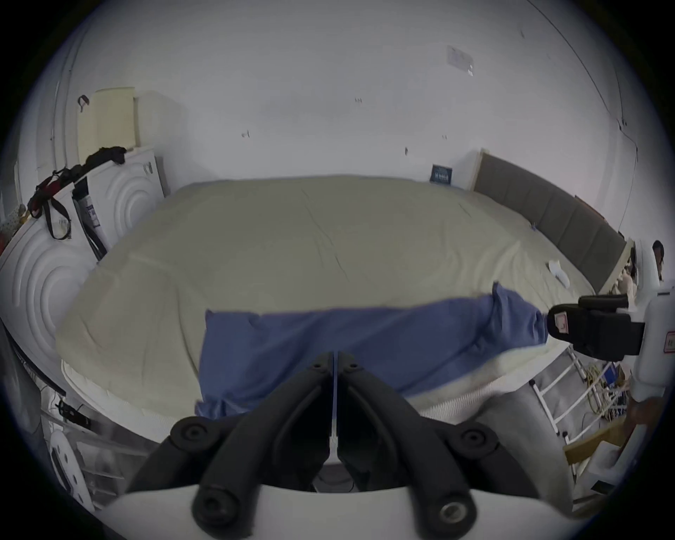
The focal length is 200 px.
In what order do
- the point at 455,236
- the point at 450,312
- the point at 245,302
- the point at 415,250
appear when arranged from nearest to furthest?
the point at 450,312
the point at 245,302
the point at 415,250
the point at 455,236

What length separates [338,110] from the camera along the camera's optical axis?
2.914 feet

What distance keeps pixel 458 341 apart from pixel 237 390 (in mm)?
311

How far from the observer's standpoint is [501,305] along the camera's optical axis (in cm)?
27.2

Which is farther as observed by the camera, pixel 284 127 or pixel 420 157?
pixel 420 157

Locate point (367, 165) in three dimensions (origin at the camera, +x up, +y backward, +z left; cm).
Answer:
(65.8, -112.1, -18.4)

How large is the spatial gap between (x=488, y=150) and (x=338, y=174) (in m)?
1.164

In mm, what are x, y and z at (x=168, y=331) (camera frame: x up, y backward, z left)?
(-106, -257, 296)

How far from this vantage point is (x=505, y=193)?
0.879 metres

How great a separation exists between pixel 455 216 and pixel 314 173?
2.729ft

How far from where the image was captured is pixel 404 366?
235mm

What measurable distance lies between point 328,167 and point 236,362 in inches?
45.75

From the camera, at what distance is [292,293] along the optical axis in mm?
351

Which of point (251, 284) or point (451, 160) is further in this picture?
point (451, 160)

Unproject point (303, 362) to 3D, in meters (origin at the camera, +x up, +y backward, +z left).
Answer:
(-0.114, -0.229, 0.043)

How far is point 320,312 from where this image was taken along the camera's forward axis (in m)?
0.296

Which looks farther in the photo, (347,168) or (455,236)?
(347,168)

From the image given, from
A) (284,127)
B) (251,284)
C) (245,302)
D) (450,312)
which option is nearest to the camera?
(450,312)

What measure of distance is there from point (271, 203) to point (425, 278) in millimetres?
578

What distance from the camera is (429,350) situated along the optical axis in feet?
0.817

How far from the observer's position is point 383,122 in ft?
3.121

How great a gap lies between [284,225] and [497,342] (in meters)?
0.565

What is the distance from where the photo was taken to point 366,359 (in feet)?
0.790
